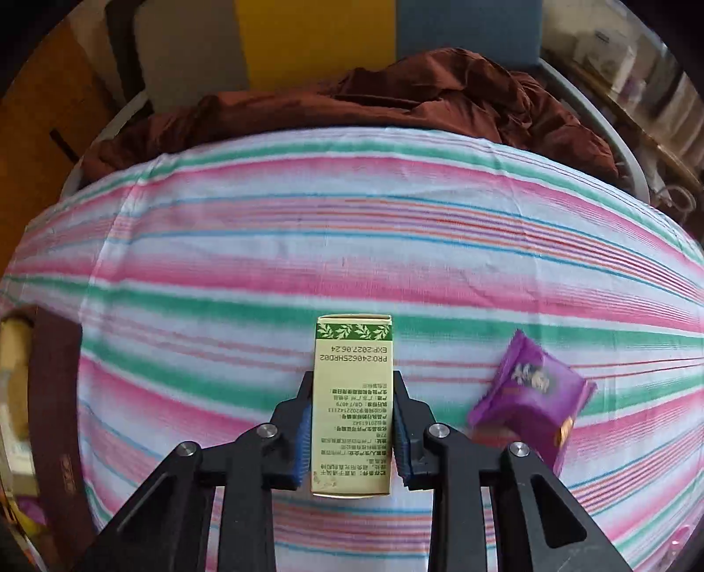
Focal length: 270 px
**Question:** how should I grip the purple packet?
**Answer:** Close gently across its middle so the wrapper doesn't tear and the contents don't get crushed.

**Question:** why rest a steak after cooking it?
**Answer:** Resting helps it hold on to more of its juices when you cut it.

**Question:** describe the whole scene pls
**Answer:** A surface is covered by a white cloth with pink, green and blue stripes, and a gripper has its jaws on either side of a small printed carton. A shiny purple packet lies to the right and part of a dark-sided box with items in it shows at the left. Behind the cloth there's bunched brown fabric in front of a panel with grey and yellow sections.

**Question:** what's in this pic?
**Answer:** A black two-fingered gripper around a small pale green printed box on a striped cloth, with a purple packet to its right.

**Question:** Which has the lower depth value, the purple snack pouch at x=533, y=396 or the spot at x=312, y=117?
**Answer:** That would be the purple snack pouch at x=533, y=396.

